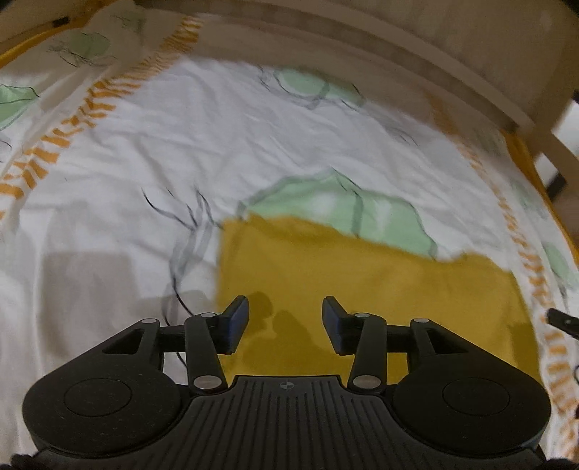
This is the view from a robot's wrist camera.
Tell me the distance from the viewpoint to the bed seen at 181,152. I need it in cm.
Approximately 29.4 centimetres
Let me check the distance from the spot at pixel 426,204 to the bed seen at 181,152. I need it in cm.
Approximately 33.1 centimetres
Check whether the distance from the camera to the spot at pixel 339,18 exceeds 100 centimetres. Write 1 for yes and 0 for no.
0
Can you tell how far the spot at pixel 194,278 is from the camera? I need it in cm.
Approximately 20.4 centimetres
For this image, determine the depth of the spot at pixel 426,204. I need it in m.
Approximately 0.341 metres
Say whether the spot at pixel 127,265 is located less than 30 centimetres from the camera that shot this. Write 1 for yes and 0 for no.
1
